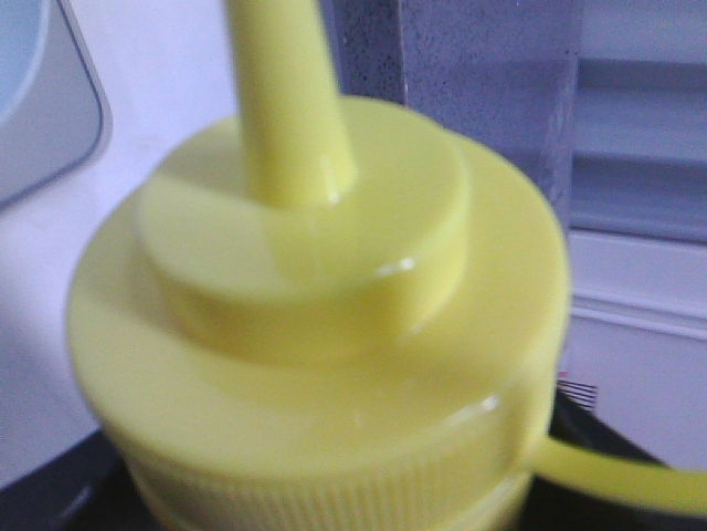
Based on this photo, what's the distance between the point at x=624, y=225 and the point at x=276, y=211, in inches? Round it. 41in
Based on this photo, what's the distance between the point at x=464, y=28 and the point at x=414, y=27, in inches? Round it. 4in
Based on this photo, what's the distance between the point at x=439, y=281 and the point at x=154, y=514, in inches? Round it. 2in
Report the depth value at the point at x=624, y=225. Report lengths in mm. 982mm
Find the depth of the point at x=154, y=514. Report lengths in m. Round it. 0.07m
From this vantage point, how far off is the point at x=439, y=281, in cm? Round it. 6cm
